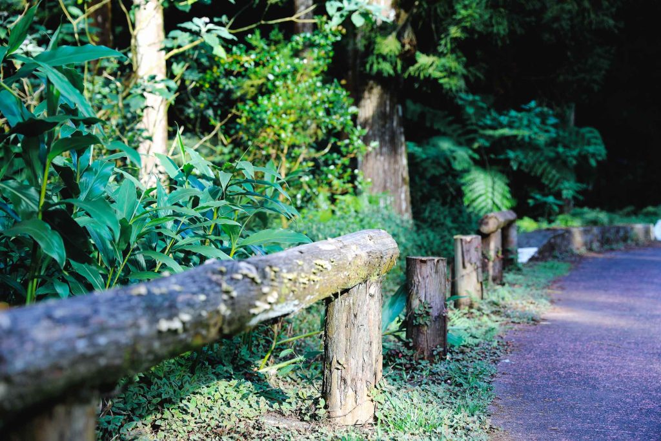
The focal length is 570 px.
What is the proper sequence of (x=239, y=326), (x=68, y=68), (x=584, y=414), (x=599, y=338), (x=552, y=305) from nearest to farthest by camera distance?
(x=239, y=326) < (x=68, y=68) < (x=584, y=414) < (x=599, y=338) < (x=552, y=305)

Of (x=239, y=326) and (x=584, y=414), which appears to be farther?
(x=584, y=414)

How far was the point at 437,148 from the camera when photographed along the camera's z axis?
10.3 meters

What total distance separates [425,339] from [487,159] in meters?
7.46

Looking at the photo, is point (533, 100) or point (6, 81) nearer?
point (6, 81)

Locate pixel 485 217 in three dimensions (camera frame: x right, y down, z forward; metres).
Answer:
(1.78, -0.03, 6.54)

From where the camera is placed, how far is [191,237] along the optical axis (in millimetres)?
3068

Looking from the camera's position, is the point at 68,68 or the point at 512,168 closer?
the point at 68,68

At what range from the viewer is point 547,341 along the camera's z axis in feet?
15.3

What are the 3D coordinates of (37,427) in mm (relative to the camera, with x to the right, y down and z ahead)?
(-696, 491, 1351)

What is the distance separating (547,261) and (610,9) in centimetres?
489

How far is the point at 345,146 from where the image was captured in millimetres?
8406

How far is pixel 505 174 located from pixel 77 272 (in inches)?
410

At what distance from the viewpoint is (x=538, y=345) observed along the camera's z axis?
4.57 metres

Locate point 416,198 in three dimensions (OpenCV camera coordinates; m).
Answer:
(1.58, -0.40, 10.38)

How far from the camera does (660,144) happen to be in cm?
1557

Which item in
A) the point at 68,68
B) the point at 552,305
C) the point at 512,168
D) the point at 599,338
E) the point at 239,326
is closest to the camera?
the point at 239,326

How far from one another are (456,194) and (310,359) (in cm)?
789

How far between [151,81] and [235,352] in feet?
10.4

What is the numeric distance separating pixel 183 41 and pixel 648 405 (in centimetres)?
521

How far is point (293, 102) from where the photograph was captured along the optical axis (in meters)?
7.58

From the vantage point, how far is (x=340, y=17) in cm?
534

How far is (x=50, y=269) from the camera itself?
286 cm
